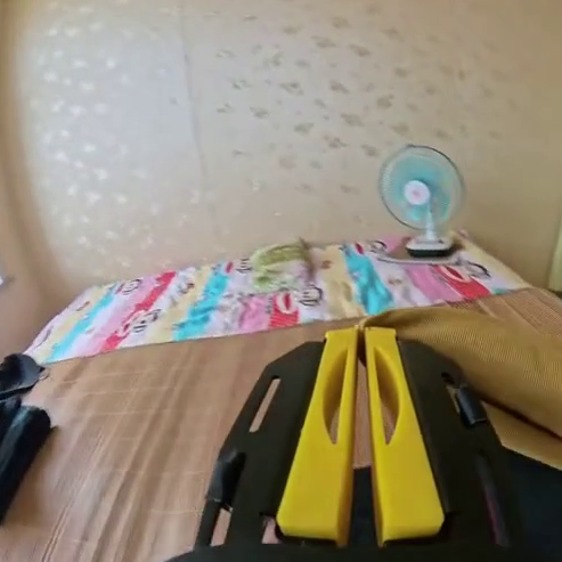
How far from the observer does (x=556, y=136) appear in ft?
4.54

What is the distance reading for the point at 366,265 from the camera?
1.49 metres

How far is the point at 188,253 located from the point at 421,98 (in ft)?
5.04

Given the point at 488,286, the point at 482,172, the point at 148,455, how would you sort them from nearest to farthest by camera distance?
the point at 148,455 → the point at 488,286 → the point at 482,172

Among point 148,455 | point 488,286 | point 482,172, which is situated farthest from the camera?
point 482,172

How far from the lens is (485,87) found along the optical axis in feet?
4.53

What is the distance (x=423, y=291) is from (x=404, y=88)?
111.9 centimetres

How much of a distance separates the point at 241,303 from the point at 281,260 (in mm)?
326

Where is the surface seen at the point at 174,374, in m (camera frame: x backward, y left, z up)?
(-0.965, 0.341, -0.277)

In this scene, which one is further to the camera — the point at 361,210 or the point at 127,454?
the point at 361,210

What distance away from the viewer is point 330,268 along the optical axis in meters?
1.51

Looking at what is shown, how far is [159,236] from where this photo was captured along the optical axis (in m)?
1.86

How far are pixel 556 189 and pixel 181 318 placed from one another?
2.25m

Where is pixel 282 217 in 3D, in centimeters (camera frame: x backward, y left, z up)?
(-177.8, 0.1, 35.1)

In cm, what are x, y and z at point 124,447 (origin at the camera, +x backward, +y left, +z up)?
(-70.8, 41.9, -39.2)

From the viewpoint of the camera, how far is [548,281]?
5.578 ft

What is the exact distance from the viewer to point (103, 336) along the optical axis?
4.347 ft

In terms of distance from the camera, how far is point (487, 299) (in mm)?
983

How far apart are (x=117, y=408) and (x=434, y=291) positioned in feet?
3.79

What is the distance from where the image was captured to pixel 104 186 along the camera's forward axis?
1.78 meters

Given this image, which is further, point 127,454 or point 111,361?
point 111,361

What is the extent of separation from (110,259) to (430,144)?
1.97 metres

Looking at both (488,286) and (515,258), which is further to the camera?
(515,258)
